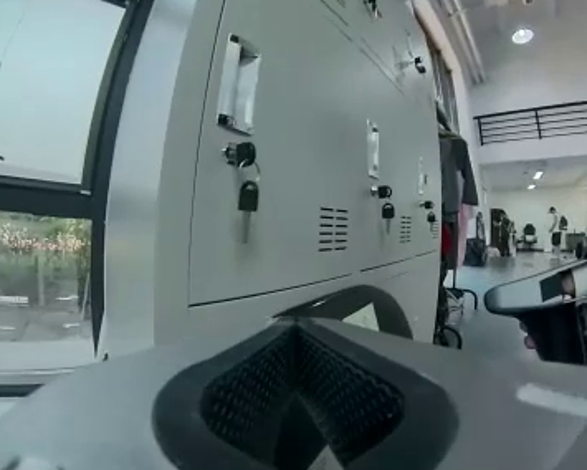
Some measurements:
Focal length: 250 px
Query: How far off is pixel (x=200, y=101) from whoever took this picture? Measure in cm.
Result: 19.1
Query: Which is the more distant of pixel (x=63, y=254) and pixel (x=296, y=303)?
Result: pixel (x=63, y=254)
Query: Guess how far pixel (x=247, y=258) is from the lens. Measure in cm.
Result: 24.2
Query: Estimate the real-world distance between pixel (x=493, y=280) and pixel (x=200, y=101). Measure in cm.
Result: 452.7
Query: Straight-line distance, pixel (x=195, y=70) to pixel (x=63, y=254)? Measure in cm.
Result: 85.5
